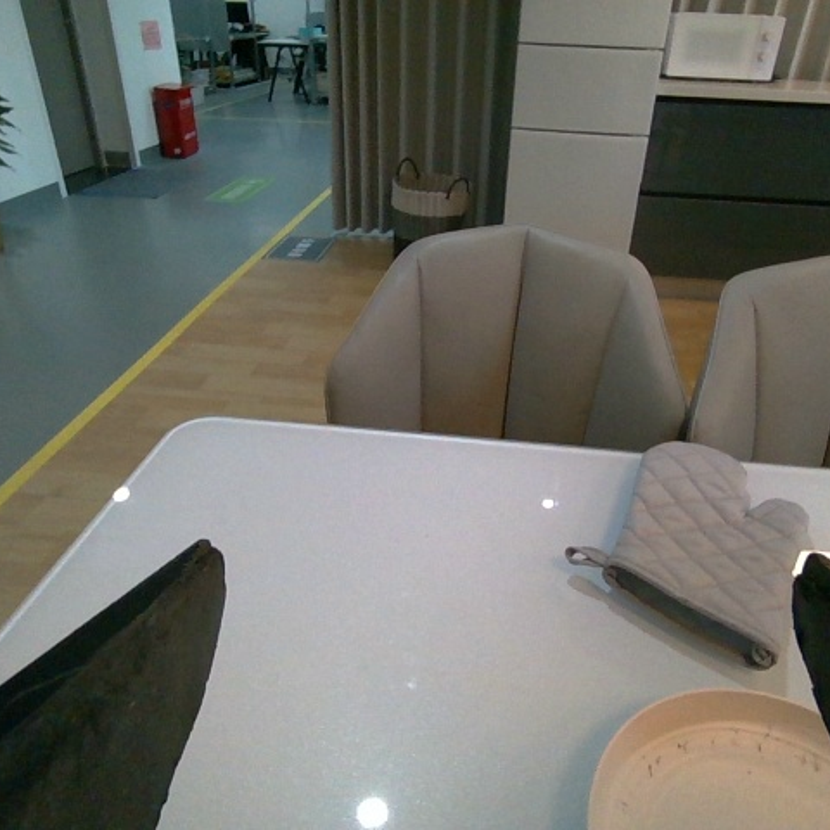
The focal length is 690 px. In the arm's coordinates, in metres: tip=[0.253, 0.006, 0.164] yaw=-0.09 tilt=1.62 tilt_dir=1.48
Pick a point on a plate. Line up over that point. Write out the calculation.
Plate: at (716, 759)
Going straight down, the gripper lands: below the image
Error right in the image ≈ 0.177 m
Error up in the image ≈ 0.208 m
Image right, in the arm's axes = (cos(yaw), sin(yaw)) = (cos(-0.09), sin(-0.09)) = (0.996, -0.090)
Image up, in the arm's axes = (-sin(yaw), cos(yaw)) = (0.090, 0.996)
Move = error right × image right + error up × image up = 0.177 × (0.996, -0.090) + 0.208 × (0.090, 0.996) = (0.195, 0.191) m
New position = tip + move = (0.253, 0.006) + (0.195, 0.191) = (0.448, 0.197) m
Distance to move = √(0.195² + 0.191²) = 0.273 m
Lined up before the move (within 0.02 m)? 0.273 ≥ 0.02, so no
